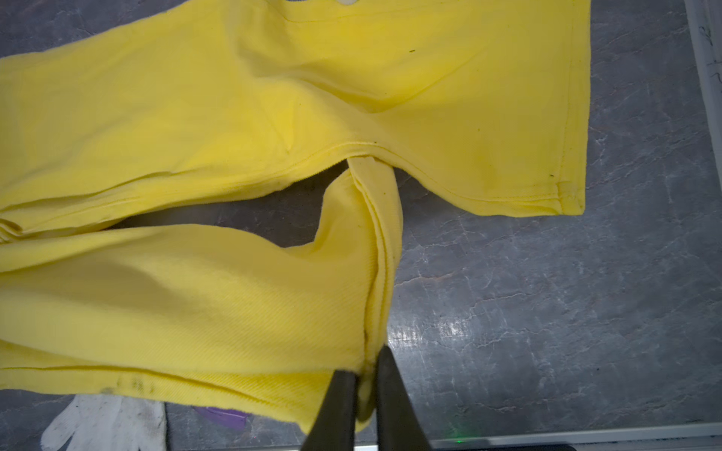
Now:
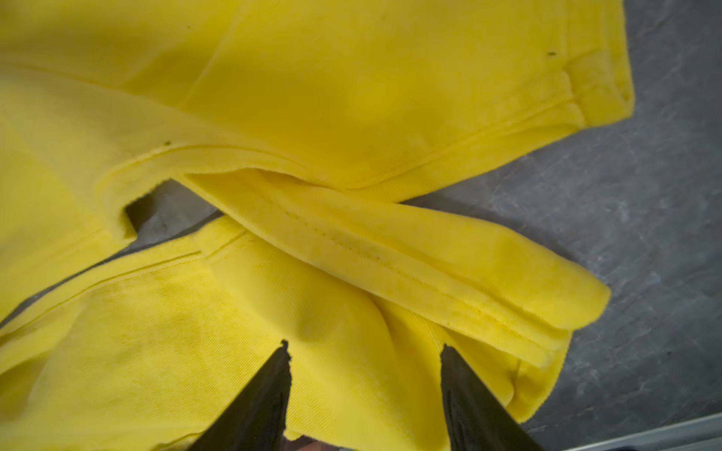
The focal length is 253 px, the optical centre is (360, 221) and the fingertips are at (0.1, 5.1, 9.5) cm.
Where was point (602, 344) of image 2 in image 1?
[559, 350]
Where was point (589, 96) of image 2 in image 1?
[565, 199]
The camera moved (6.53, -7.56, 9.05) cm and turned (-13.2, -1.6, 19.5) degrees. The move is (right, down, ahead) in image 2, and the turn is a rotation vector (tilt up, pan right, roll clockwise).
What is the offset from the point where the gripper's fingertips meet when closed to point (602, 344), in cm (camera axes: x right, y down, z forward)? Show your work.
In image 1: (559, 350)
Lens distortion: small
With the camera's turn undone = (559, 350) rotated by (13.2, 1.6, -19.5) degrees = (580, 216)
Disparity in y = 216 - 344 = -128 px
Pixels from centre = 216 - 221 = -5 px
Depth = (focal length * move down - pixels from centre * move ahead) / disparity = (253 * (-7.56) - (-5) * 9.05) / (-128) = (-1912.68 - (-45.25)) / (-128) = -1867.43 / (-128) = 14.6 cm
Right of the camera ≈ 14.0 cm
Down from the camera ≈ 6.6 cm
Offset = (right, down, depth) - fingertips = (14.0, 6.6, 14.6) - (0.1, 5.1, 9.5) = (13.9, 1.5, 5.1) cm
Between the fingers? no
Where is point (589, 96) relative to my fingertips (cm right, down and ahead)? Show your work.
In image 1: (565, 199)
Lens distortion: small, but non-square pixels can throw off triangulation
Estimated depth ≈ 11.0 cm
Right of the camera ≈ 10.0 cm
Down from the camera ≈ -5.1 cm
Offset = (right, down, depth) - fingertips = (10.0, -5.1, 11.0) - (0.1, 5.1, 9.5) = (9.9, -10.2, 1.5) cm
Between the fingers? no
